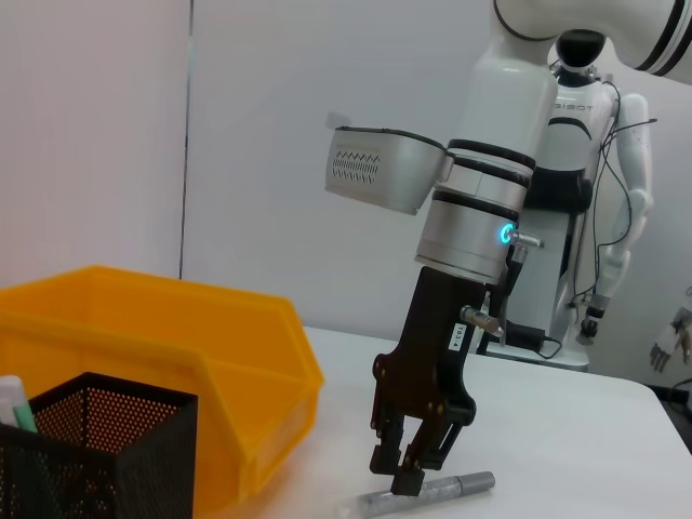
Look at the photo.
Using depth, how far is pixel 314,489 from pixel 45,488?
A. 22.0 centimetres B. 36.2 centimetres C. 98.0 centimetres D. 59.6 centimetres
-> A.
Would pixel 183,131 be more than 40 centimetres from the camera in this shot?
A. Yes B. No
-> A.
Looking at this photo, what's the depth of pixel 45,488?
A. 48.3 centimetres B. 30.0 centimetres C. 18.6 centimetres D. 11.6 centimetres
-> B.
